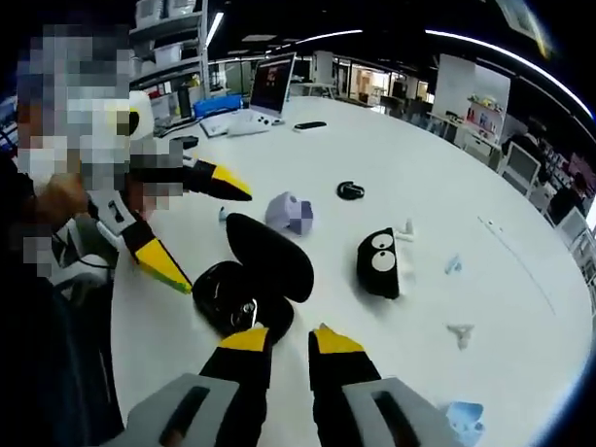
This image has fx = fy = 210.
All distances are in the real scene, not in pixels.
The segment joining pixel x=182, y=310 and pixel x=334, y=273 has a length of 15 cm.
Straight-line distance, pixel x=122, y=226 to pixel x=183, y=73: 283 cm.
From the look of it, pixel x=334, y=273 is 20 cm from the camera.
